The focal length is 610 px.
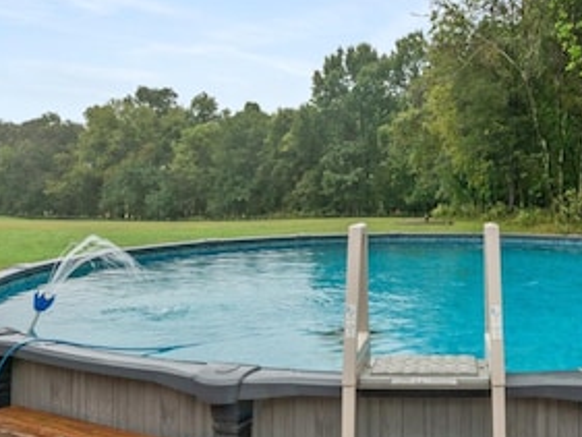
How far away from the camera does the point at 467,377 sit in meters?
1.99

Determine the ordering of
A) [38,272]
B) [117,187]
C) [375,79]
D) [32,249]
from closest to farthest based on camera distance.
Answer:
[38,272]
[32,249]
[375,79]
[117,187]

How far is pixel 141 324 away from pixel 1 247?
8644 millimetres

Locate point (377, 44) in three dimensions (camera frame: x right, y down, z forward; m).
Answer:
(4.25, -8.36, 28.64)

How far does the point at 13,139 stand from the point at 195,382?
150 ft

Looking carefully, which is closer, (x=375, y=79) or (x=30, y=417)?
(x=30, y=417)

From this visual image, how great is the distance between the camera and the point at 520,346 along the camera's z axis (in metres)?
4.27

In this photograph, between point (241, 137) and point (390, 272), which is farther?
point (241, 137)

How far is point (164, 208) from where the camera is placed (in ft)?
112

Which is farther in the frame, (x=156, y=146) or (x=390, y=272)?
(x=156, y=146)

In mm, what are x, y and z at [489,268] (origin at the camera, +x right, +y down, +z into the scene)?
(678, 170, 1982)

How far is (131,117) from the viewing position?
38.9m

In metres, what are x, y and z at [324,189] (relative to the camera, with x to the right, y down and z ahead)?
(1.63, -1.32, 27.38)

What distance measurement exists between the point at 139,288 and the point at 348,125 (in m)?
22.4

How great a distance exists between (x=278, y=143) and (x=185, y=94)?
1407 cm

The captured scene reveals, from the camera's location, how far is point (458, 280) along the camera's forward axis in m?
7.03

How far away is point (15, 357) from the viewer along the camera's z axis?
2.96m

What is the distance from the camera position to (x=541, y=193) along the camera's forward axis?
15.1m

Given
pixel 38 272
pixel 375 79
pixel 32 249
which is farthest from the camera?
pixel 375 79

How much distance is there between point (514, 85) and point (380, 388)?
13596 millimetres

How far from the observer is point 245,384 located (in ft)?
7.55

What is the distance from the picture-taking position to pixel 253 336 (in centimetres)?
497

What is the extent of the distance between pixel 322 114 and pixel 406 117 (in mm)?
10737
